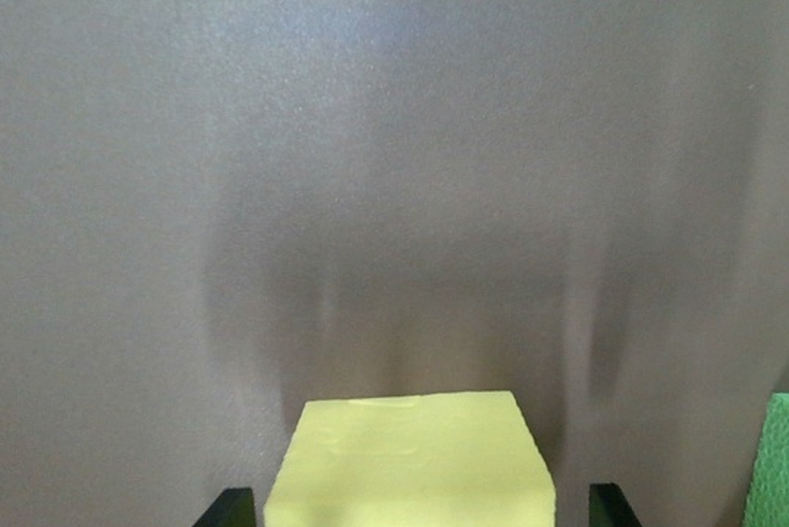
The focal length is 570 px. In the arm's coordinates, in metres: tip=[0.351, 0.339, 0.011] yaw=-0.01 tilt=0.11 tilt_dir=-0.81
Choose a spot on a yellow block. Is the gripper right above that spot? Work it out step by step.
Yellow block: pixel (409, 505)
Spot straight below the gripper: (423, 493)
Gap right in the picture ≈ -0.003 m
Gap up in the picture ≈ 0.023 m (measured in the arm's xy plane; from this camera angle, the point appears below the landing spot)
Picture right, in the arm's axes = (cos(yaw), sin(yaw)) = (cos(-0.01), sin(-0.01)) = (1.000, -0.010)
Picture up, in the arm's axes = (-sin(yaw), cos(yaw)) = (0.010, 1.000)
Move = gap right × picture right + gap up × picture up = -0.003 × (1.000, -0.010) + 0.023 × (0.010, 1.000) = (-0.003, 0.023) m
Target = tip + move = (0.351, 0.339) + (-0.003, 0.023) = (0.348, 0.362) m
Distance to move = √((-0.003)² + 0.023²) = 0.023 m
Lined up (within 0.02 m)? 0.023 ≥ 0.02, so no
